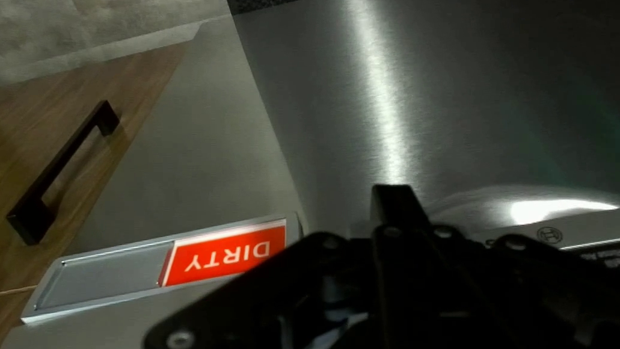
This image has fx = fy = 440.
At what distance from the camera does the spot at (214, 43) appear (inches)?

27 in.

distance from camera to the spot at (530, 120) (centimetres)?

33 cm.

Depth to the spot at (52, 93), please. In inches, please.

28 in.

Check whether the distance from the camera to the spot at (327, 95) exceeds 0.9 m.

No.

